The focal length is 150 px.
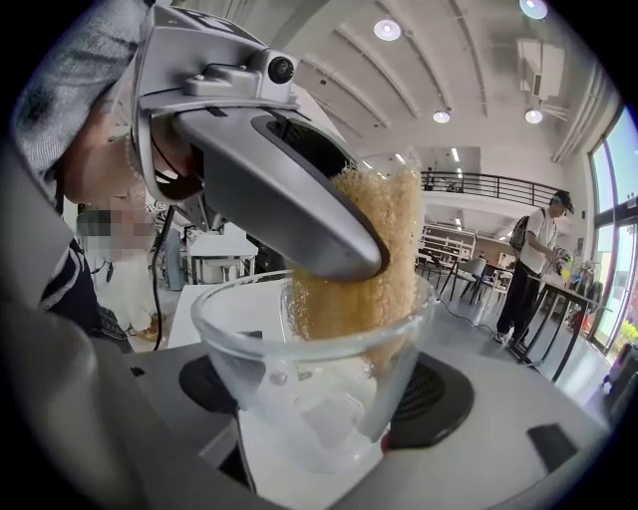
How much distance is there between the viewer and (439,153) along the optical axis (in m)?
4.558

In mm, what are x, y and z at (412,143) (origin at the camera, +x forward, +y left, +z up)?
(4660, -3725, 4639)

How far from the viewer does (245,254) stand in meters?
1.055

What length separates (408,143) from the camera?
477.1cm

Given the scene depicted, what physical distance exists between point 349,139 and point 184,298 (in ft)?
28.773

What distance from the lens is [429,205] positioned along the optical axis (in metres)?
4.649

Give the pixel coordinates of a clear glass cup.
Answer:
(261, 375)

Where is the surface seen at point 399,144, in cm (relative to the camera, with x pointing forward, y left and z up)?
(505.0, -334.6, 480.7)

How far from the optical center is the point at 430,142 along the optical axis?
415.6 centimetres

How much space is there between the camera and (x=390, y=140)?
5.209m

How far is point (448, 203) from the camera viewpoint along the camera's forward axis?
13.116ft

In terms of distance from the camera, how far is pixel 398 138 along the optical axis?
4947mm
